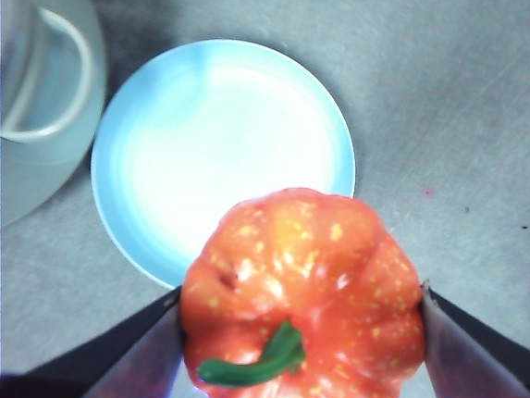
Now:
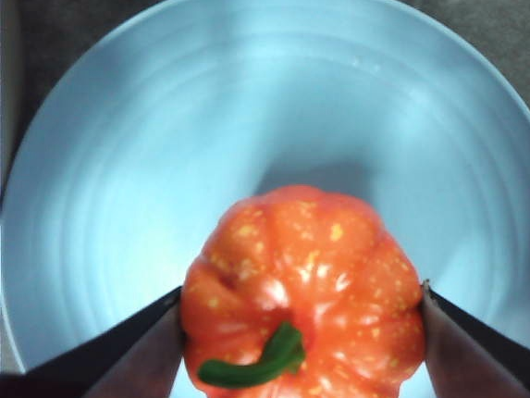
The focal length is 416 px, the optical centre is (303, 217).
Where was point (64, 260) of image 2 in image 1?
[119, 170]
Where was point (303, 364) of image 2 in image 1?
moved
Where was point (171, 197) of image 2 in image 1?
[173, 140]
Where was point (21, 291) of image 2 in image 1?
[100, 181]
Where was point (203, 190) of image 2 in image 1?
[189, 136]
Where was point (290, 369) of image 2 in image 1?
moved
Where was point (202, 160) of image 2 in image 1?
[188, 121]
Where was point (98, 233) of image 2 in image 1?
[136, 158]
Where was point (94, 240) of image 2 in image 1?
[134, 161]
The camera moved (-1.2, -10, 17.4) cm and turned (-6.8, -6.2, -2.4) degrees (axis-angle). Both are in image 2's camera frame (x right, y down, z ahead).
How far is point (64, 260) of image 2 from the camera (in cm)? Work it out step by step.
Same point in image 1: (119, 170)
Lens distortion: small
Corrected for the turn = (119, 170) rotated by (6.8, 6.2, 2.4) degrees = (170, 115)
Disparity in y = 115 - 260 = -145 px
Pixels from centre = 115 - 217 = -102 px
Depth = (focal length * move down - pixels from centre * move ahead) / disparity = (416 * (-10) - (-102) * 17.4) / (-145) = (-4160 - (-1774.8)) / (-145) = -2385.2 / (-145) = 16.4 cm
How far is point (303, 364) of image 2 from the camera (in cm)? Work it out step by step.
Same point in image 1: it moved, so can't triangulate
Estimated depth: about 11.4 cm
